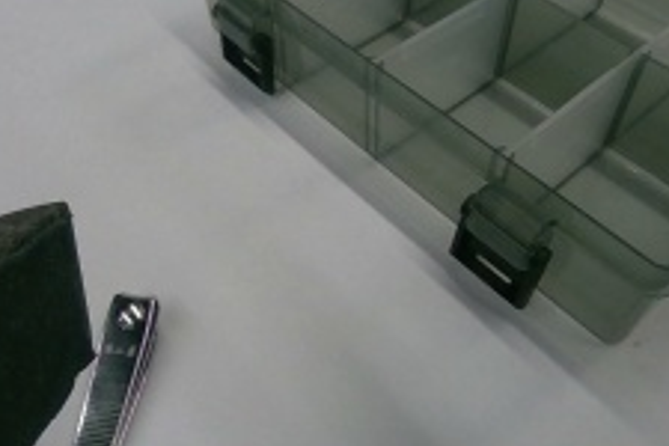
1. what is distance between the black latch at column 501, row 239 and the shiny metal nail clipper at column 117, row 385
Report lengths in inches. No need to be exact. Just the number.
4
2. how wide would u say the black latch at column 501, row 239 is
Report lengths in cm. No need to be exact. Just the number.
3
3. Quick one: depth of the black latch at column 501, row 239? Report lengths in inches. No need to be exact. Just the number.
7
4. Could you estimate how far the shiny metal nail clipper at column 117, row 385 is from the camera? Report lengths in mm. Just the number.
164
